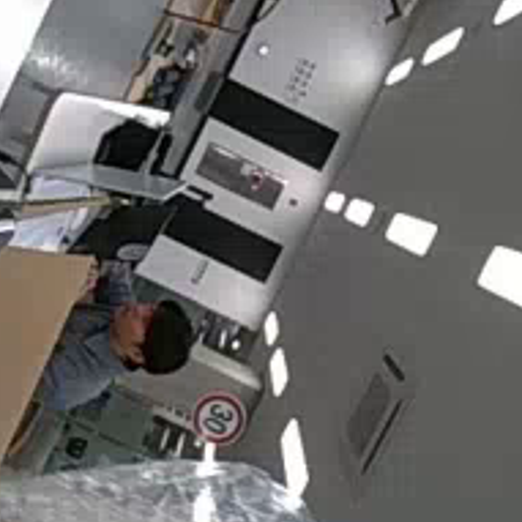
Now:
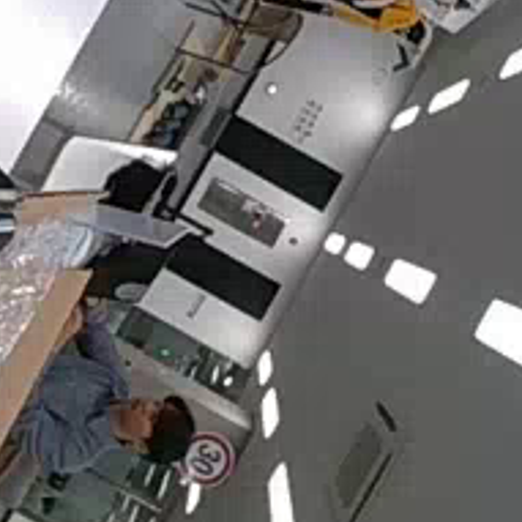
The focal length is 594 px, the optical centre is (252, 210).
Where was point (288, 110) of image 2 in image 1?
[281, 70]
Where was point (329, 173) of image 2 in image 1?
[325, 132]
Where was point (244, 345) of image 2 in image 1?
[250, 308]
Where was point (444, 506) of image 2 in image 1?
[454, 450]
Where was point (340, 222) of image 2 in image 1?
[339, 181]
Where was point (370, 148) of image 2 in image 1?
[366, 104]
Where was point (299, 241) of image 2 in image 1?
[298, 202]
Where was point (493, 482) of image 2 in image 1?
[501, 423]
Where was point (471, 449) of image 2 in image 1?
[478, 393]
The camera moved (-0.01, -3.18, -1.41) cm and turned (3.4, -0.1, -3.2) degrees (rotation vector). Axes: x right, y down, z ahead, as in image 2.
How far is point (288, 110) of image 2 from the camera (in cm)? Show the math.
Same point in image 1: (281, 70)
Lens distortion: small
With the camera's turn undone = (281, 70) rotated by (-3.4, 0.1, 3.2) degrees = (288, 109)
Parallax in y = 109 - 110 = -1 px, too small to triangulate
Depth by eye ≈ 843.3 cm
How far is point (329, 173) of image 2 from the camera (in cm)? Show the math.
Same point in image 1: (325, 132)
Lens distortion: small
With the camera's turn undone = (325, 132) rotated by (-3.4, 0.1, 3.2) degrees = (329, 172)
Parallax in y = 172 - 173 = -1 px, too small to triangulate
Depth by eye ≈ 875.7 cm
